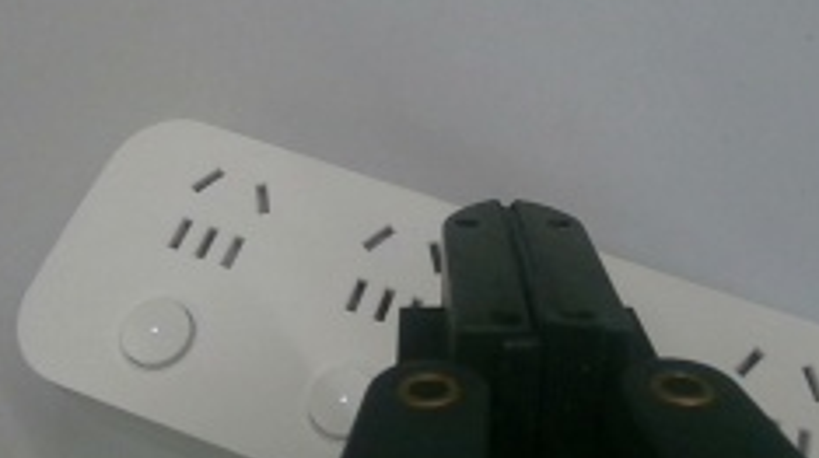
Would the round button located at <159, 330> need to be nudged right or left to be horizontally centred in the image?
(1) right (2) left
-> (1)
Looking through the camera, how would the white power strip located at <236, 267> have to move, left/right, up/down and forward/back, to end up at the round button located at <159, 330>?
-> left 1.4 centimeters / down 1.3 centimeters / back 0.9 centimeters
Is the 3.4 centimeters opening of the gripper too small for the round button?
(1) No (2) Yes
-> (1)
